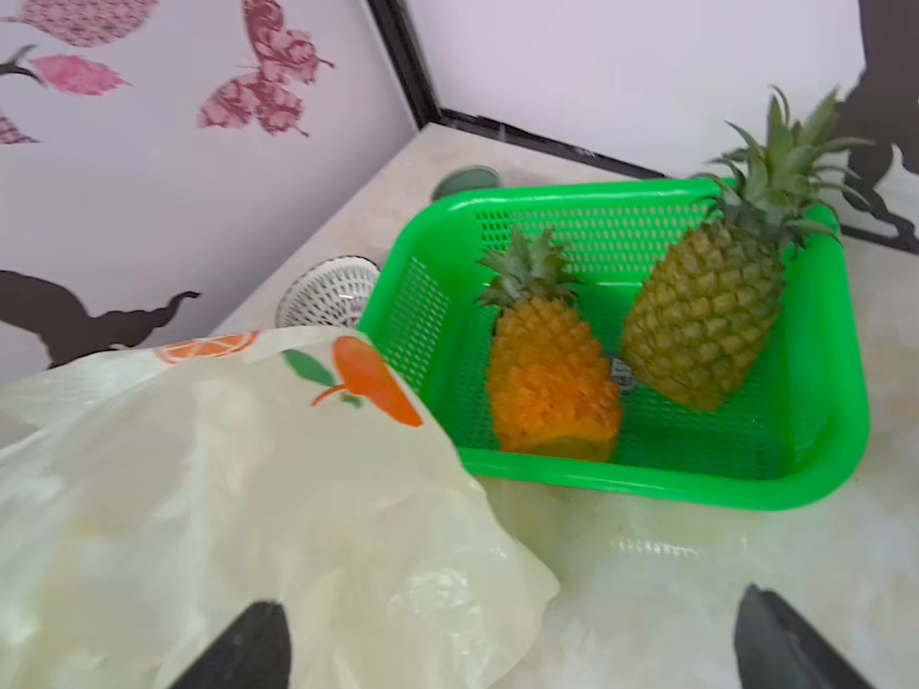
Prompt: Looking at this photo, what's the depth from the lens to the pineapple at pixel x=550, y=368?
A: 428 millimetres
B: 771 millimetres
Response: A: 428 millimetres

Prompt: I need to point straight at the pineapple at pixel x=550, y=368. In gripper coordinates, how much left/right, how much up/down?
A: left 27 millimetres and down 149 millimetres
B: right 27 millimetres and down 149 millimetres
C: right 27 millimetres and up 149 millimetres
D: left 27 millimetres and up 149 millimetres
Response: B: right 27 millimetres and down 149 millimetres

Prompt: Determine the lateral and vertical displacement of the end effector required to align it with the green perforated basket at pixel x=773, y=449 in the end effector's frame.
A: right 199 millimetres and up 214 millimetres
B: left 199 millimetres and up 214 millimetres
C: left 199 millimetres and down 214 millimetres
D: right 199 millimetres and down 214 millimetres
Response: D: right 199 millimetres and down 214 millimetres

